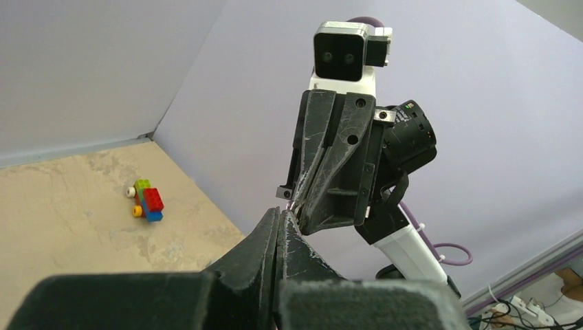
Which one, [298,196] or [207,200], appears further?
[207,200]

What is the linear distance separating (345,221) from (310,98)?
0.324ft

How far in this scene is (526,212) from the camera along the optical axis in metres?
0.68

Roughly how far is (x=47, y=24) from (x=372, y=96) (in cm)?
63.9

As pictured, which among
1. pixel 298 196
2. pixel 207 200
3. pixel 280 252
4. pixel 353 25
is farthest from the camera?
pixel 207 200

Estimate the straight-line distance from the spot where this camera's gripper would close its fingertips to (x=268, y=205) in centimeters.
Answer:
80.1

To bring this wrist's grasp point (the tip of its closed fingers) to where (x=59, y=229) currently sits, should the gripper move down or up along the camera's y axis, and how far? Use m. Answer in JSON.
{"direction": "down", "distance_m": 0.108}

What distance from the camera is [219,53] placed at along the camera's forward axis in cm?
89.3

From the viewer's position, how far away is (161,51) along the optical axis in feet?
2.62

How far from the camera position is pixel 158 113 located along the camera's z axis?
38.74 inches

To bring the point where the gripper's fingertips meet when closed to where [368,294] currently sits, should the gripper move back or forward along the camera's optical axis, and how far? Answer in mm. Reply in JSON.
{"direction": "back", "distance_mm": 116}

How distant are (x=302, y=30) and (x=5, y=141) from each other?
738 mm

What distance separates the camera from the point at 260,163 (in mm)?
918

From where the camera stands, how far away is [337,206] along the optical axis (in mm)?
225

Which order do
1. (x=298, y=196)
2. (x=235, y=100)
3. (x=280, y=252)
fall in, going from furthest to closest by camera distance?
(x=235, y=100)
(x=298, y=196)
(x=280, y=252)

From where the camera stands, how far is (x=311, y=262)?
3.26 inches

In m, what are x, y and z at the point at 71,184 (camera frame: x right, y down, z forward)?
(-0.545, 0.041, 0.707)

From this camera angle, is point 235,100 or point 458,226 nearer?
point 458,226

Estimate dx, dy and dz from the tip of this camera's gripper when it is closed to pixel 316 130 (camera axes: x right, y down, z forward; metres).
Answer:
(0.023, -0.052, 0.071)

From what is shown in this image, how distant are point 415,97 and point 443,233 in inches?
13.95

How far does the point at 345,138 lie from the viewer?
0.695 ft

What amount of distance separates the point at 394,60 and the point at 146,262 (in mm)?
767

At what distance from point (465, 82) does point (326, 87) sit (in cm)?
56.9

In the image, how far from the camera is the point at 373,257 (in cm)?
84.9

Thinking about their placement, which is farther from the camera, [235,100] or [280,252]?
[235,100]

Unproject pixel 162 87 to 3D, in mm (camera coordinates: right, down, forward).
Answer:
(-412, -247, 907)

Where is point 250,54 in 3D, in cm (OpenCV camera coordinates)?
(-13.2, -32.9, 85.7)
